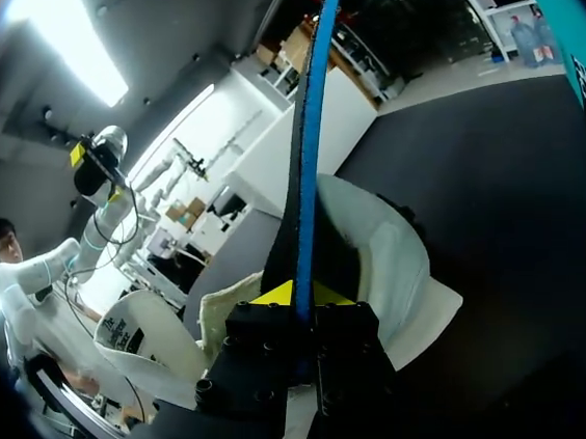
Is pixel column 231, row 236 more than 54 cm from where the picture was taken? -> Yes.
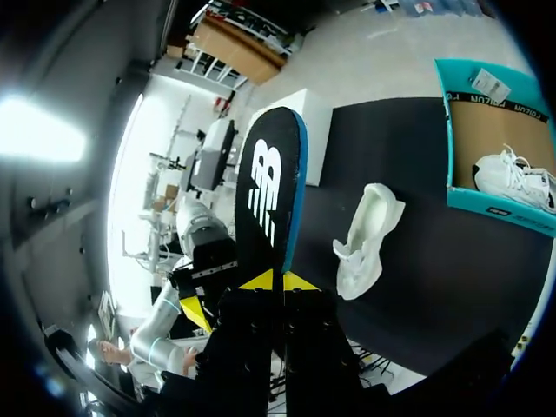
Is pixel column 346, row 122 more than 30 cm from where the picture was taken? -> Yes.
